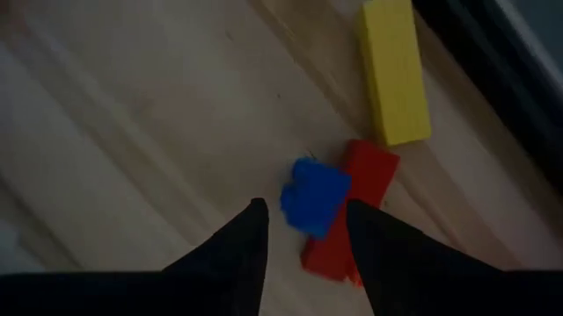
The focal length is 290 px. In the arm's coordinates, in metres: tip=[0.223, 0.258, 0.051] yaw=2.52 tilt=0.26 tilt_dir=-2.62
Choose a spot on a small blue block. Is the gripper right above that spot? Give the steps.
Small blue block: at (314, 195)
Spot straight below the gripper: (297, 192)
Gap right in the picture ≈ 0.009 m
Gap up in the picture ≈ -0.002 m
Picture right, in the arm's axes = (cos(yaw), sin(yaw)) = (cos(2.52), sin(2.52)) = (-0.813, 0.582)
Picture up, in the arm's axes = (-sin(yaw), cos(yaw)) = (-0.582, -0.813)
Move = gap right · picture right + gap up · picture up = 0.009 · (-0.813, 0.582) + (-0.002) · (-0.582, -0.813) = (-0.006, 0.007) m
Target = tip + move = (0.223, 0.258) + (-0.006, 0.007) = (0.217, 0.265) m
Length of the move = √((-0.006)² + 0.007²) = 0.009 m
Lined up (within 0.02 m)? 0.009 < 0.02, so yes
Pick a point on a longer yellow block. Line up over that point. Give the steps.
Longer yellow block: at (395, 70)
Spot straight below the gripper: (297, 192)
Gap right in the picture ≈ 0.051 m
Gap up in the picture ≈ 0.060 m
Picture right, in the arm's axes = (cos(yaw), sin(yaw)) = (cos(2.52), sin(2.52)) = (-0.813, 0.582)
Picture up, in the arm's axes = (-sin(yaw), cos(yaw)) = (-0.582, -0.813)
Move = gap right · picture right + gap up · picture up = 0.051 · (-0.813, 0.582) + 0.060 · (-0.582, -0.813) = (-0.076, -0.019) m
Target = tip + move = (0.223, 0.258) + (-0.076, -0.019) = (0.147, 0.239) m
Length of the move = √((-0.076)² + (-0.019)²) = 0.078 m
Lined up already (within 0.02 m)? 0.078 ≥ 0.02, so no
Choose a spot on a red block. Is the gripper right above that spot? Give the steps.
Red block: at (362, 176)
Spot straight below the gripper: (297, 192)
Gap right in the picture ≈ 0.035 m
Gap up in the picture ≈ 0.006 m
Picture right, in the arm's axes = (cos(yaw), sin(yaw)) = (cos(2.52), sin(2.52)) = (-0.813, 0.582)
Picture up, in the arm's axes = (-sin(yaw), cos(yaw)) = (-0.582, -0.813)
Move = gap right · picture right + gap up · picture up = 0.035 · (-0.813, 0.582) + 0.006 · (-0.582, -0.813) = (-0.032, 0.015) m
Target = tip + move = (0.223, 0.258) + (-0.032, 0.015) = (0.191, 0.273) m
Length of the move = √((-0.032)² + 0.015²) = 0.035 m
Lined up (within 0.02 m)? 0.035 ≥ 0.02, so no
